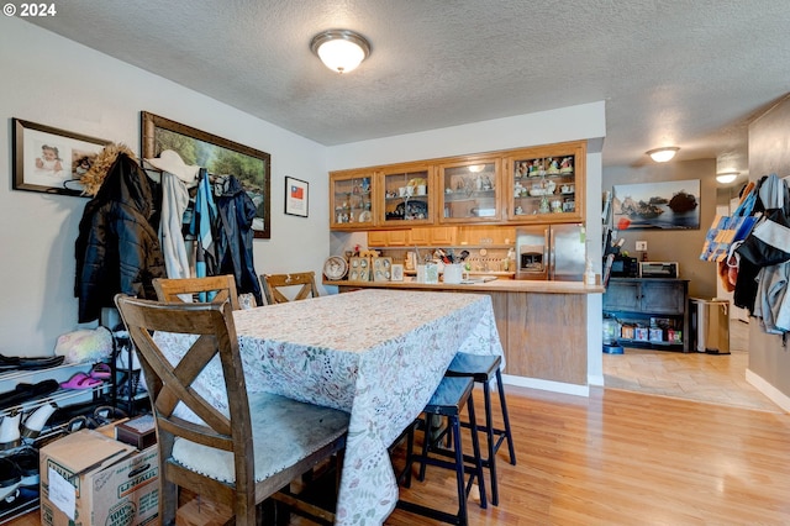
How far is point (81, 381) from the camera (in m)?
1.94
